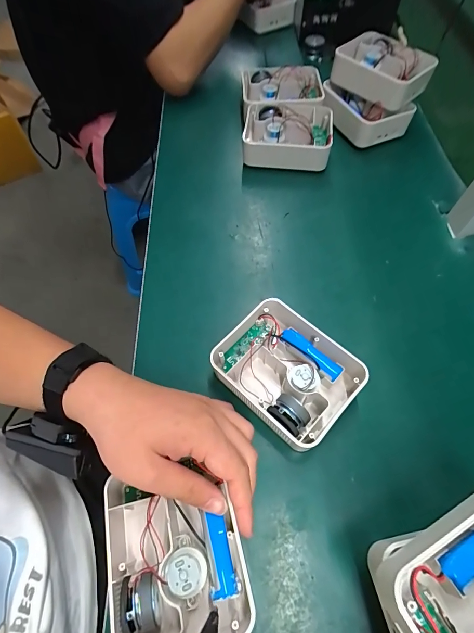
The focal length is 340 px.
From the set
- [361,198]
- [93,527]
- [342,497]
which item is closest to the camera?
[342,497]

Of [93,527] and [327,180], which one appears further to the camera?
[327,180]

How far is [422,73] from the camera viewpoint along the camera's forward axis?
491 millimetres

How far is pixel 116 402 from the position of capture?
266mm

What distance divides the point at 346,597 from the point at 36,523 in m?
0.280

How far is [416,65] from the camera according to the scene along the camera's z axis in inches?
19.15

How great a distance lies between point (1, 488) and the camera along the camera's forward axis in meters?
0.295

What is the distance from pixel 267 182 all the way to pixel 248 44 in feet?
1.302

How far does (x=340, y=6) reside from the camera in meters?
0.651

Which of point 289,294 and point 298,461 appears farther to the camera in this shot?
point 289,294

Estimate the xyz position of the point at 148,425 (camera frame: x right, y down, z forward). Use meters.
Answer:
(-0.068, 0.083, 0.258)

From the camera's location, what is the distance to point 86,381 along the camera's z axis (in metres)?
0.274

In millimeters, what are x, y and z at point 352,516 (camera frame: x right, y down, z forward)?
(101, 174, 293)

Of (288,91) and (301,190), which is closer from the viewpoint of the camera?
(301,190)

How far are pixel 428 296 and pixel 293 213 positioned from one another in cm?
20.2

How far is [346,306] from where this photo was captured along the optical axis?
403mm

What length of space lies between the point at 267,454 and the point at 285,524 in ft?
0.193

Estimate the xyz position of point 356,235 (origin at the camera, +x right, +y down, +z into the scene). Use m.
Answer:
(0.159, -0.107, 0.447)

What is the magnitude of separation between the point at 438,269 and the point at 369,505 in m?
0.290

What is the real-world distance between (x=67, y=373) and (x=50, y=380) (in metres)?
0.014

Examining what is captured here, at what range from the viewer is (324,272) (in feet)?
1.382

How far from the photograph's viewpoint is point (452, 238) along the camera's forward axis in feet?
1.437

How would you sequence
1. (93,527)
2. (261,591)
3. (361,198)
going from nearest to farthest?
(261,591), (93,527), (361,198)
